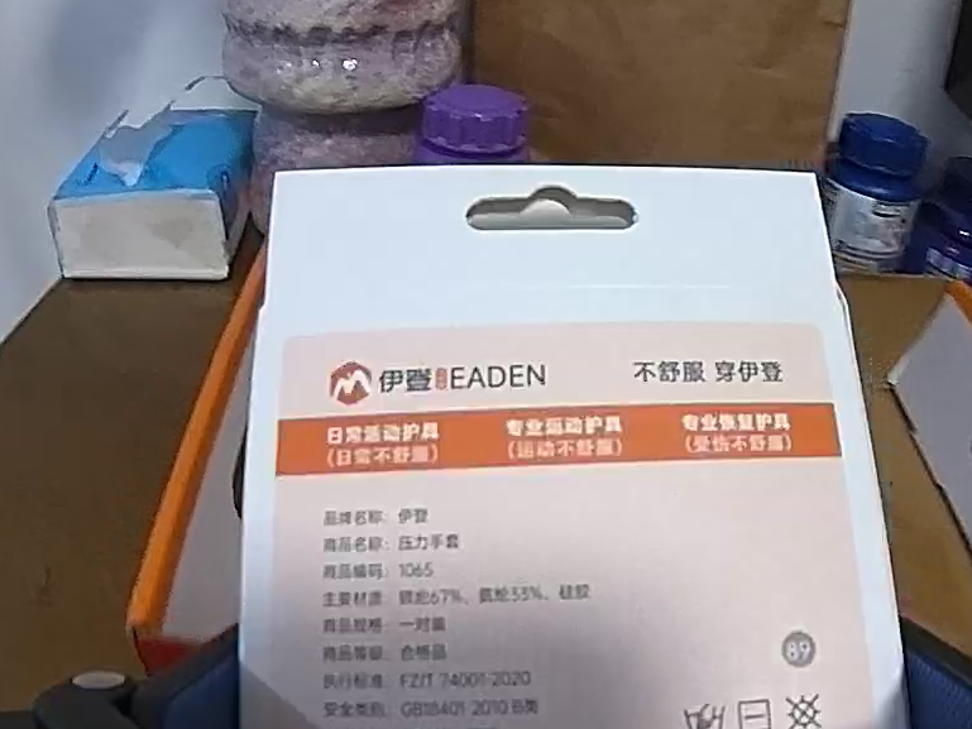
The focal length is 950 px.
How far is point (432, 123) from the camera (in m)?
0.466
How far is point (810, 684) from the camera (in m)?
0.120
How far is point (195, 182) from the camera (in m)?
0.469
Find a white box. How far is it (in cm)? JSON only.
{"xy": [565, 513], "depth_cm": 12.6}
